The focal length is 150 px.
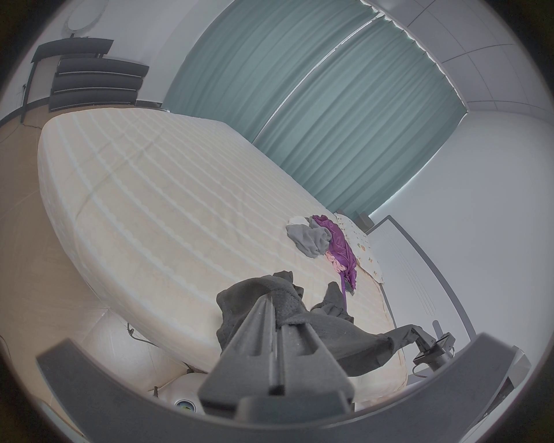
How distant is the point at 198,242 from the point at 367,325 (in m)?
0.796

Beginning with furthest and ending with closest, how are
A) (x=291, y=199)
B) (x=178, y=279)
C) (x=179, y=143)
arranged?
1. (x=291, y=199)
2. (x=179, y=143)
3. (x=178, y=279)

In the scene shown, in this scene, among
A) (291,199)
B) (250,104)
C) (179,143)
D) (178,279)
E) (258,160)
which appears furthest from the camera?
(250,104)

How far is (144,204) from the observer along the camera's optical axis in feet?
0.937

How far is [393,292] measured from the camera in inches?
33.84

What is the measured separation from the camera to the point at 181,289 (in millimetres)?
243

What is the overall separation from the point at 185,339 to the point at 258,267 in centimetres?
25.7

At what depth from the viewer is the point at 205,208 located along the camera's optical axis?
424mm

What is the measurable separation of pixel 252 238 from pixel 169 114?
936mm

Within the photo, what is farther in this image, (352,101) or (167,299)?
(352,101)

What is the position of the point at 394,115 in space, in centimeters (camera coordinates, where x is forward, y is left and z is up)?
(116.6, -131.1, 118.1)

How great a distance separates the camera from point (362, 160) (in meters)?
1.500

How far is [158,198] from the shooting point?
1.076ft

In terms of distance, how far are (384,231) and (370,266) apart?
22.69 inches

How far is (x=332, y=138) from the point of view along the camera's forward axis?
1.454 m

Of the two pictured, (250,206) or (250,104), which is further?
(250,104)

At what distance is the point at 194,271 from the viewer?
287mm

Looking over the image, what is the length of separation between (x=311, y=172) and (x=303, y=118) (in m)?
0.610

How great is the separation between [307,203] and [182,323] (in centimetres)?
109.5

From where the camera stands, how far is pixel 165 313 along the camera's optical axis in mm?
196

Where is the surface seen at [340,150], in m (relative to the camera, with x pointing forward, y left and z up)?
(1.501, -0.710, 0.796)

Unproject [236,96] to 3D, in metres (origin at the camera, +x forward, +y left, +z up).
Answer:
(1.403, 0.471, 1.467)
